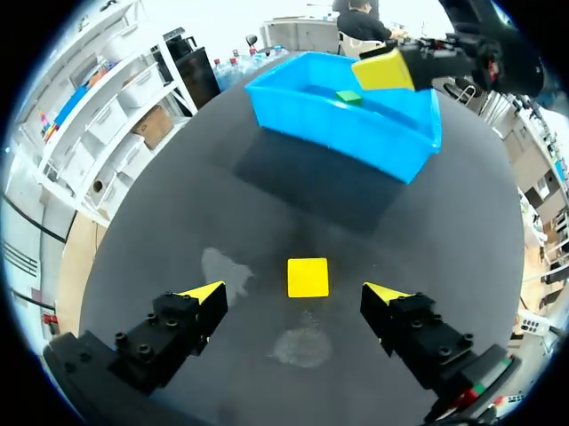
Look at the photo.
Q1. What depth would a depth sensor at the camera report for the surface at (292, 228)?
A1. Around 18.5 cm.

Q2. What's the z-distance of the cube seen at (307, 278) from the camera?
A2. Around 13.5 cm.

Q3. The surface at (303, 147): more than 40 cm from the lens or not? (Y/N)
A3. N.

